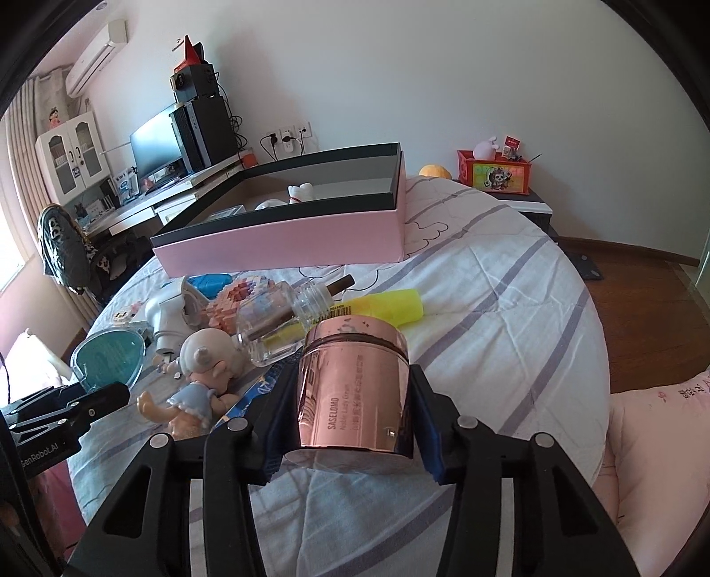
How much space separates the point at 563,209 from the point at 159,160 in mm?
2483

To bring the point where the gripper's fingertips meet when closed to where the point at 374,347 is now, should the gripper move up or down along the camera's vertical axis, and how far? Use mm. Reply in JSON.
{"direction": "up", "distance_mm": 20}

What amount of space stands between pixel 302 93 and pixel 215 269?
4.305ft

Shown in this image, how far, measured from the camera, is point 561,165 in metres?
1.02

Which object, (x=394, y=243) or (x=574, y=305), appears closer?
(x=574, y=305)

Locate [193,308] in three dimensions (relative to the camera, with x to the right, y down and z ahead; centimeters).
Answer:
(-11.4, 0.3, 17.7)

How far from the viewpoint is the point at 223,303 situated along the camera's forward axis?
0.18m

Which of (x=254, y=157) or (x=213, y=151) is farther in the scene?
(x=254, y=157)

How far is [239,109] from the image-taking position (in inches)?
44.99

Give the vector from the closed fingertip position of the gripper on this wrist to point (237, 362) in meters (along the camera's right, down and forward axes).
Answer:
(-0.068, -0.002, 0.023)

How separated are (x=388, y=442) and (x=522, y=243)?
0.709 feet

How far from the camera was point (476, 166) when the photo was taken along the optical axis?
1004mm

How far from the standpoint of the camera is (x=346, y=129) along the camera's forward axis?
118.4 centimetres

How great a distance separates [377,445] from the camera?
0.251 feet

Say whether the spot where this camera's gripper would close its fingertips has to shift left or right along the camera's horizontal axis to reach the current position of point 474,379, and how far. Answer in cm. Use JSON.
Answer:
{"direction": "right", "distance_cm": 6.3}

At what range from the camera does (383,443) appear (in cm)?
7.8

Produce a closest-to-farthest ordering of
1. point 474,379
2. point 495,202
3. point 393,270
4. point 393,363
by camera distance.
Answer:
point 393,363
point 474,379
point 393,270
point 495,202

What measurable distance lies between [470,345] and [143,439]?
215mm

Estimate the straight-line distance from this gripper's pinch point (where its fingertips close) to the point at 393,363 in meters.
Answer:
0.04

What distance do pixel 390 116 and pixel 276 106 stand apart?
23.53 inches

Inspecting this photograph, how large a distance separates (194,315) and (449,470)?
0.19 metres

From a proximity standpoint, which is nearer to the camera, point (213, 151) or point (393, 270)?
point (393, 270)

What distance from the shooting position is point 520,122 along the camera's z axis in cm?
95.5

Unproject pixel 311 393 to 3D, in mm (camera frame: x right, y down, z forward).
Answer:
(-13, 31, 91)

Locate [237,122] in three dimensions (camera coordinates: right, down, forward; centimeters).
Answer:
(-62.8, -102.1, 119.3)

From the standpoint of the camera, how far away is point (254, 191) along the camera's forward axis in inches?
17.23

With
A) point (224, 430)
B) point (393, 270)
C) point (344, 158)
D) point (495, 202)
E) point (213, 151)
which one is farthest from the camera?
point (213, 151)
